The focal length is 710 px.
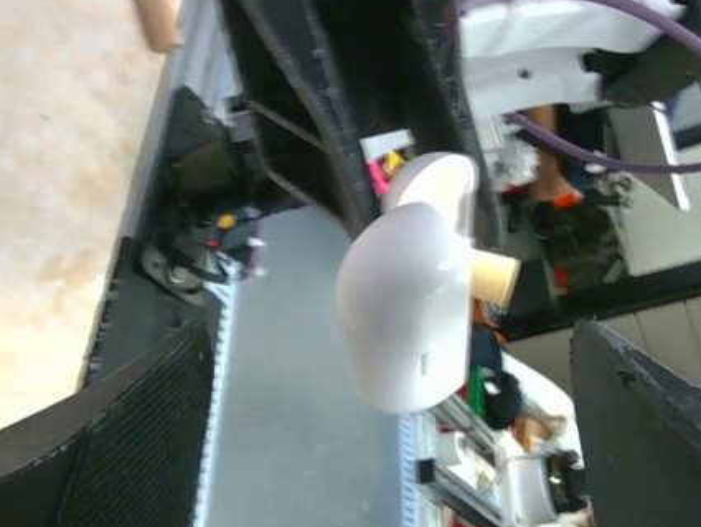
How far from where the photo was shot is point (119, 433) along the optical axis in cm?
9.6

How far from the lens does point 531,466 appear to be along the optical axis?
110.5cm

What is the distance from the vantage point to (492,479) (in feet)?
3.513

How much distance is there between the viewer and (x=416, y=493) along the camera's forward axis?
0.860 metres

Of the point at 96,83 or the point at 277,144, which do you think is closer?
the point at 277,144

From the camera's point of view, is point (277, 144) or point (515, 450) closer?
point (277, 144)

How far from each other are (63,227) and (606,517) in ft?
1.423

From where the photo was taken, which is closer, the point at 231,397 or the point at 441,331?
the point at 441,331

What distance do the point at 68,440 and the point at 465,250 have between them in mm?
89

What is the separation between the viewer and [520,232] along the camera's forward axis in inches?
234.46

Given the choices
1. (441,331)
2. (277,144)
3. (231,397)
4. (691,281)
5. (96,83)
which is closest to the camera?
(441,331)

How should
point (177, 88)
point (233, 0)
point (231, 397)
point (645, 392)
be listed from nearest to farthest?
point (645, 392) → point (233, 0) → point (231, 397) → point (177, 88)

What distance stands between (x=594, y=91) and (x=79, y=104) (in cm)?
36.3

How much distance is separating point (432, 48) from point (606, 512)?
12.1 cm

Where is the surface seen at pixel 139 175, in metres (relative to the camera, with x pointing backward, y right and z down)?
(-0.563, -0.163, -0.068)

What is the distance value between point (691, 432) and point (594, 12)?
34.4cm

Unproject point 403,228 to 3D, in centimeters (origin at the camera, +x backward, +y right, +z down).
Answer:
(-15.0, 1.1, -0.7)

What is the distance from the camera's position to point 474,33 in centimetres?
37.3

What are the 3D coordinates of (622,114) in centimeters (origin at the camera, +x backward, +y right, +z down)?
(-117.8, 46.3, -25.3)

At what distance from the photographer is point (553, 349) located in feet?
14.250

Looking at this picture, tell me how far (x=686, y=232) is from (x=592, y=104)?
4330 mm

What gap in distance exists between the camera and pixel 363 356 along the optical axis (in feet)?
0.540

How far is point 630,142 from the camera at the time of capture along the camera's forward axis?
3.908 ft
